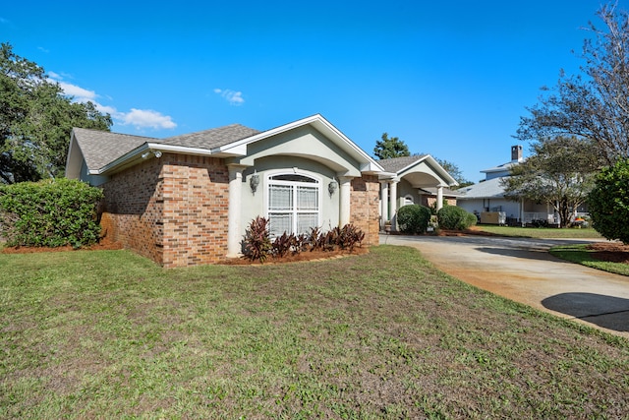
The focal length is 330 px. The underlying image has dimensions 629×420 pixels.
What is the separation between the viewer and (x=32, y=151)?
2298cm

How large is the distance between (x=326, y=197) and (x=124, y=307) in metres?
7.10

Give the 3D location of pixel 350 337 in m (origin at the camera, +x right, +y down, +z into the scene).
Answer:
(0.43, 1.52, 3.91)

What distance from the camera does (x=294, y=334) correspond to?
396cm

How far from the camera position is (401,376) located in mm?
3049

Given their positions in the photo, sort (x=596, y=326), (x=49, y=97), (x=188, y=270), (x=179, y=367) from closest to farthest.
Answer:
(x=179, y=367) < (x=596, y=326) < (x=188, y=270) < (x=49, y=97)

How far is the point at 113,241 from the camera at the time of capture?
12.4m

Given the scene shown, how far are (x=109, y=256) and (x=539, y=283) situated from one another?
11089 mm

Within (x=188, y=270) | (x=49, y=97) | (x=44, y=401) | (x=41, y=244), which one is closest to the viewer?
(x=44, y=401)

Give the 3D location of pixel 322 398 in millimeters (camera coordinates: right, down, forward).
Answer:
(69, 1547, 2689)

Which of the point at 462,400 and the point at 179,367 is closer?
the point at 462,400

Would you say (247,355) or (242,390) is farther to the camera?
(247,355)

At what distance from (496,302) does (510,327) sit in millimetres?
1148

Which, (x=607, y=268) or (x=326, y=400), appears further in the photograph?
(x=607, y=268)

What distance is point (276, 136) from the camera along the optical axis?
9.28 meters

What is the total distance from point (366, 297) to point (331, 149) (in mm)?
5916

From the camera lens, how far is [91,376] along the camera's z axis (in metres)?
3.00

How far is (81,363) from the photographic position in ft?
10.6

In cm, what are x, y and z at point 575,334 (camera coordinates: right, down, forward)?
(321, 154, 404)

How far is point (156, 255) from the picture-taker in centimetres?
839

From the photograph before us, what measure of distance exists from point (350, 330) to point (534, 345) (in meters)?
2.09

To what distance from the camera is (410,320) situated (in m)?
4.52

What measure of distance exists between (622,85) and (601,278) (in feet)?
26.1
